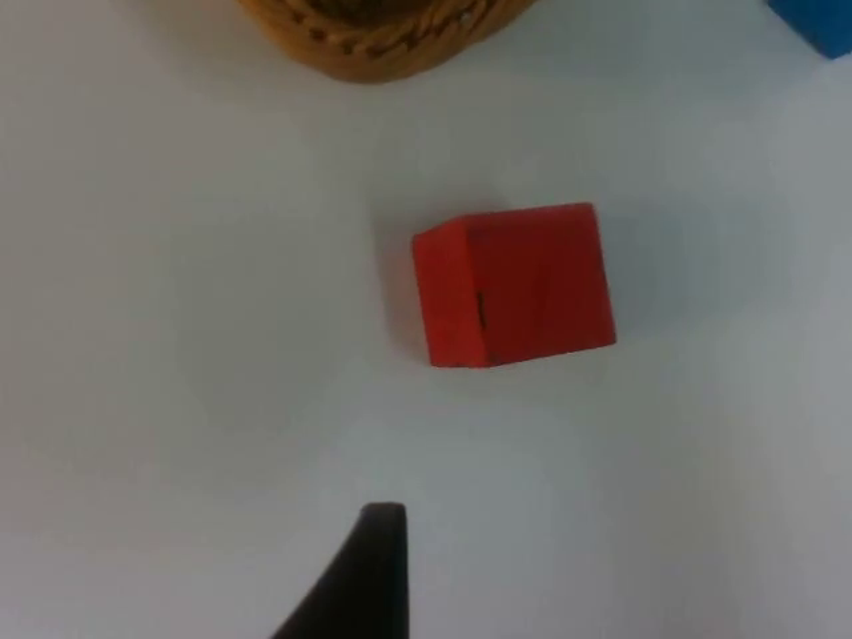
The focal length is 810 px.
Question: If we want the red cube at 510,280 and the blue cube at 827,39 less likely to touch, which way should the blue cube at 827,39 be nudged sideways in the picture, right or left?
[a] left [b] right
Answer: b

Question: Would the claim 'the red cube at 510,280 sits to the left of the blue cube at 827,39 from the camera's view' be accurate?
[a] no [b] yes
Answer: b

